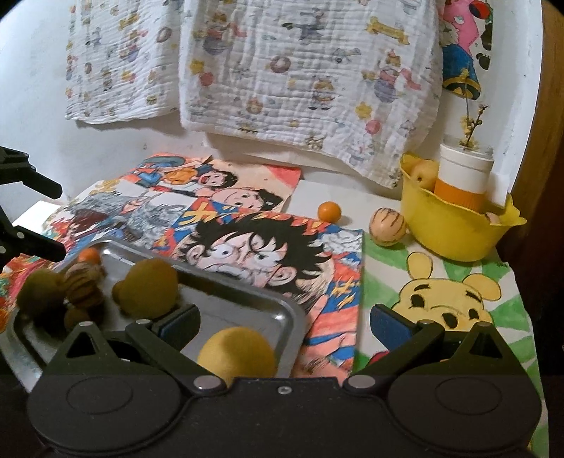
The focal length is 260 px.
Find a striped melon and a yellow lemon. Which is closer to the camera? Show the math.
Striped melon: at (387, 225), depth ≈ 33.1 cm
Yellow lemon: at (236, 354), depth ≈ 15.8 cm
Depths: 15.8 < 33.1
Closer to the camera: yellow lemon
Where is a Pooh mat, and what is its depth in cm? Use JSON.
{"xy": [444, 299], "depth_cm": 27.7}
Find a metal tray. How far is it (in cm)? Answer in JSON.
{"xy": [246, 287], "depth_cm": 26.2}
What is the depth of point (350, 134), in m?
0.410
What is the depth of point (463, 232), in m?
0.280
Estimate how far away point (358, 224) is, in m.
0.399
